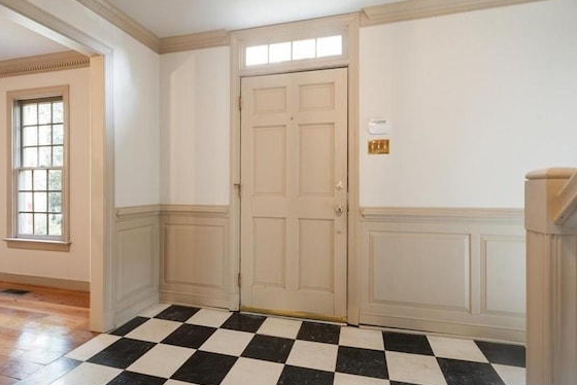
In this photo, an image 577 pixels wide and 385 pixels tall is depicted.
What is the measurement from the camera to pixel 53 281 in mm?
3280

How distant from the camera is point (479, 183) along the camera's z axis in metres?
2.27

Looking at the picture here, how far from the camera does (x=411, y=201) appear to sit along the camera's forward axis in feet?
7.81

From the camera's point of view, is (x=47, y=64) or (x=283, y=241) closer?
(x=283, y=241)

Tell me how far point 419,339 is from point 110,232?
255 cm

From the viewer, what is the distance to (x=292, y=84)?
2.59m

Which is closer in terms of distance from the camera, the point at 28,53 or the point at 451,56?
the point at 451,56

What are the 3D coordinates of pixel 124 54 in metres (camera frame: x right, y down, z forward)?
(-1.40, -1.18, 2.50)

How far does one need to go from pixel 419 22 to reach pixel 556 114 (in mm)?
1193

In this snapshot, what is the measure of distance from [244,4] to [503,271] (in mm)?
2836

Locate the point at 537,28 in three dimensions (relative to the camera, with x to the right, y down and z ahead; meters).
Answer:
(1.79, -1.18, 2.17)

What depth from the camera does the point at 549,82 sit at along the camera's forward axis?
2.16 meters

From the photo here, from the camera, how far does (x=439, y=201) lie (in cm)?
233

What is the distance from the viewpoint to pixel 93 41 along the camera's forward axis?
7.16 feet

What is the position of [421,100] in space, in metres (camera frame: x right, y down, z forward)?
(1.04, -0.72, 2.35)

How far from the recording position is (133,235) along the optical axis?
2.59 m

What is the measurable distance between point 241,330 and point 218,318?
0.32 meters

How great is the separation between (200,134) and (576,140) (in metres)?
2.94

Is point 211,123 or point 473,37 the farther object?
point 211,123

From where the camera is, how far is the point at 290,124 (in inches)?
102

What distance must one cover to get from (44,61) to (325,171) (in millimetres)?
3274
